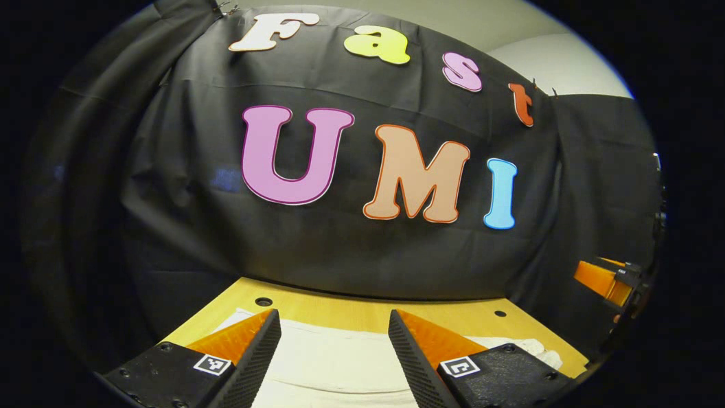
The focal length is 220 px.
The distance between the lens and the wooden table located at x=346, y=312 is 56 cm.
The distance between the lens and the spot at pixel x=368, y=155 is 59 cm.
The distance between the lens and the spot at pixel x=393, y=115 is 60 cm.
